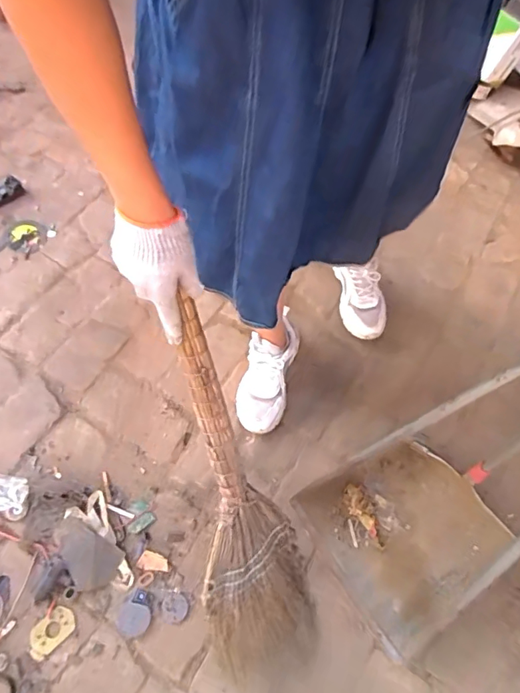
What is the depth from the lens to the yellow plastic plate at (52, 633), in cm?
82.8
